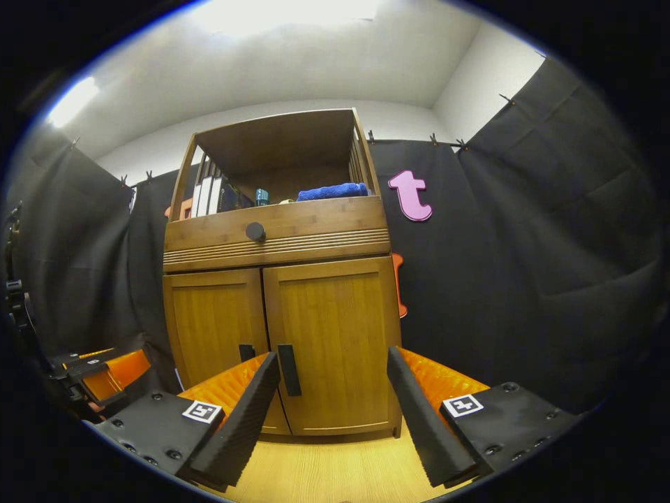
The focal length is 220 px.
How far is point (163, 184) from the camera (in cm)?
96.9
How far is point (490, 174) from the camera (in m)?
0.933
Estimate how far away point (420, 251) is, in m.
0.969
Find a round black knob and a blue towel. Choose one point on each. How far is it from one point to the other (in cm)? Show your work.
Round black knob: pixel (256, 232), depth ≈ 45.0 cm
Blue towel: pixel (349, 189), depth ≈ 54.7 cm
Gap in the image plane ≈ 24.7 cm
Depth gap = 54.7 − 45.0 = 9.7 cm
Straight-line distance = √(gap in the image plane² + depth gap²) = √(24.7² + 9.7²) = 26.5 cm
